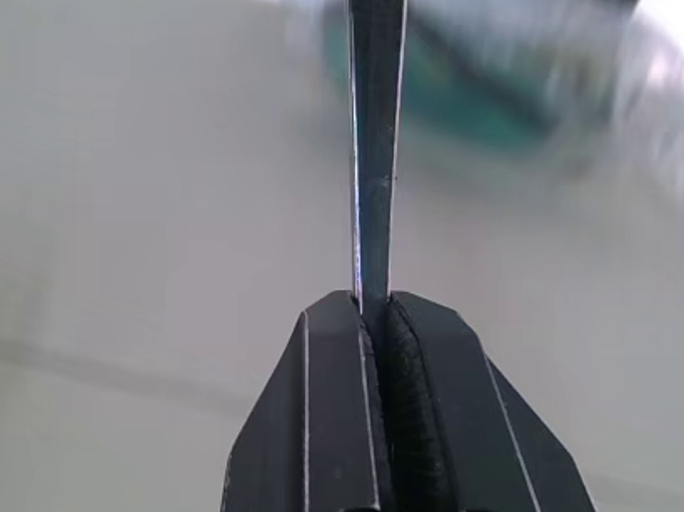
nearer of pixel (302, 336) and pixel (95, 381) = Pixel (302, 336)
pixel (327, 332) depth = 8.0 centimeters
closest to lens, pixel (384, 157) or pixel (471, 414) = Pixel (471, 414)
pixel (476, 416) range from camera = 6.8 centimeters
